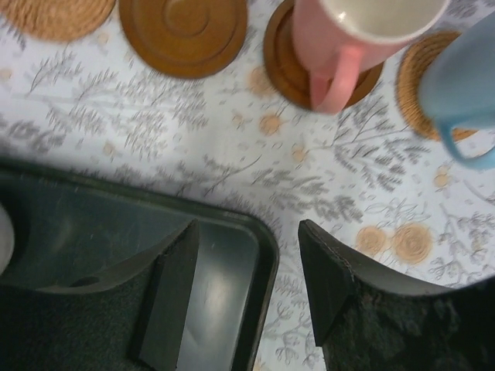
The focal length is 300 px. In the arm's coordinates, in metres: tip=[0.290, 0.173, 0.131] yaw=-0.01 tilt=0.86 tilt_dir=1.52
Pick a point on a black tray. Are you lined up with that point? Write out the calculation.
Black tray: at (80, 224)
Going straight down, the gripper lands at: (244, 207)
Error right in the image ≈ -0.147 m
Error up in the image ≈ -0.014 m
Image right, in the arm's axes = (cos(yaw), sin(yaw)) = (cos(-0.01), sin(-0.01)) = (1.000, -0.010)
Image up, in the arm's axes = (-sin(yaw), cos(yaw)) = (0.010, 1.000)
Move = error right · image right + error up · image up = -0.147 · (1.000, -0.010) + (-0.014) · (0.010, 1.000) = (-0.147, -0.013) m
New position = tip + move = (0.290, 0.173) + (-0.147, -0.013) = (0.143, 0.160) m
Length of the move = √((-0.147)² + (-0.013)²) = 0.148 m
Lined up (within 0.02 m)? 0.148 ≥ 0.02, so no
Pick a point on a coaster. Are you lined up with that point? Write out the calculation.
Coaster: at (188, 39)
Going straight down, the gripper lands at: (244, 207)
Error right in the image ≈ -0.048 m
Error up in the image ≈ 0.146 m
Image right, in the arm's axes = (cos(yaw), sin(yaw)) = (cos(-0.01), sin(-0.01)) = (1.000, -0.010)
Image up, in the arm's axes = (-sin(yaw), cos(yaw)) = (0.010, 1.000)
Move = error right · image right + error up · image up = -0.048 · (1.000, -0.010) + 0.146 · (0.010, 1.000) = (-0.047, 0.146) m
New position = tip + move = (0.290, 0.173) + (-0.047, 0.146) = (0.243, 0.319) m
Length of the move = √((-0.047)² + 0.146²) = 0.153 m
Lined up (within 0.02 m)? 0.153 ≥ 0.02, so no
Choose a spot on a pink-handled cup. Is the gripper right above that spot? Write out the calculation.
Pink-handled cup: at (343, 38)
Going straight down, the gripper lands at: (244, 207)
Error right in the image ≈ 0.054 m
Error up in the image ≈ 0.103 m
Image right, in the arm's axes = (cos(yaw), sin(yaw)) = (cos(-0.01), sin(-0.01)) = (1.000, -0.010)
Image up, in the arm's axes = (-sin(yaw), cos(yaw)) = (0.010, 1.000)
Move = error right · image right + error up · image up = 0.054 · (1.000, -0.010) + 0.103 · (0.010, 1.000) = (0.055, 0.102) m
New position = tip + move = (0.290, 0.173) + (0.055, 0.102) = (0.345, 0.275) m
Length of the move = √(0.055² + 0.102²) = 0.116 m
Lined up (within 0.02 m)? 0.116 ≥ 0.02, so no
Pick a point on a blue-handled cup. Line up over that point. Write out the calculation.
Blue-handled cup: at (456, 93)
Going straight down, the gripper lands at: (244, 207)
Error right in the image ≈ 0.152 m
Error up in the image ≈ 0.086 m
Image right, in the arm's axes = (cos(yaw), sin(yaw)) = (cos(-0.01), sin(-0.01)) = (1.000, -0.010)
Image up, in the arm's axes = (-sin(yaw), cos(yaw)) = (0.010, 1.000)
Move = error right · image right + error up · image up = 0.152 · (1.000, -0.010) + 0.086 · (0.010, 1.000) = (0.153, 0.084) m
New position = tip + move = (0.290, 0.173) + (0.153, 0.084) = (0.443, 0.257) m
Length of the move = √(0.153² + 0.084²) = 0.175 m
Lined up before moving (within 0.02 m)? 0.175 ≥ 0.02, so no
